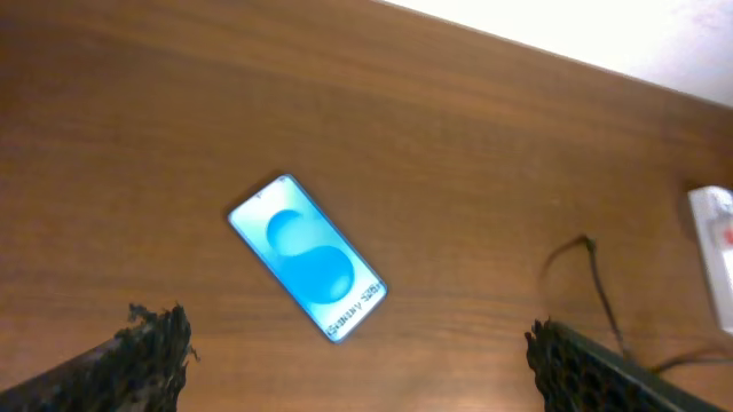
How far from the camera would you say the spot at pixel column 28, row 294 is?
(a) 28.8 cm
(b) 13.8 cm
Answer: (a)
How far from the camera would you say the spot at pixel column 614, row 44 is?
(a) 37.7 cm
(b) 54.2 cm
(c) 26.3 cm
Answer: (b)
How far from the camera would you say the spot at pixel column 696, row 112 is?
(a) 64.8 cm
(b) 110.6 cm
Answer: (a)
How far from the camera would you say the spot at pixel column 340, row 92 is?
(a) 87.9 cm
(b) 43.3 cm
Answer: (b)
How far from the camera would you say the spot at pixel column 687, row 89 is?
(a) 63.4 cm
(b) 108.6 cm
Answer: (a)
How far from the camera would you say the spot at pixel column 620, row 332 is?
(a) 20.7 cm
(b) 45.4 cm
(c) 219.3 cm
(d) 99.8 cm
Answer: (b)
